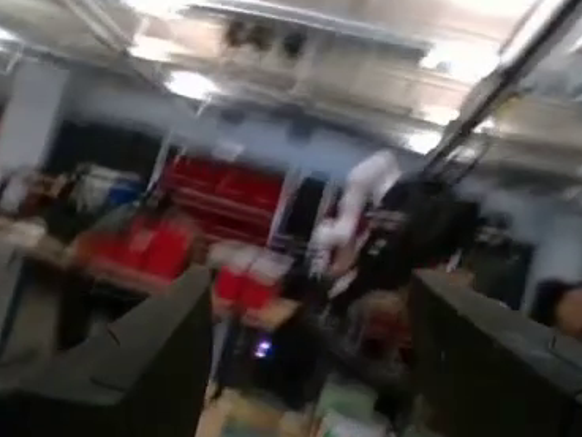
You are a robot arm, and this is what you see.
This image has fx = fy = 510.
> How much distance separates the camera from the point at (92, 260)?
It's about 93.3in away.
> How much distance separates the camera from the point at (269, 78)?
It's about 177.9in away.
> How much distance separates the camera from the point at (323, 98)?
It's about 182.7in away.
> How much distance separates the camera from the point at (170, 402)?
It's about 2.9in away.
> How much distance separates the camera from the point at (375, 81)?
It's about 167.8in away.
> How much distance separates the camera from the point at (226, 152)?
It's about 187.6in away.
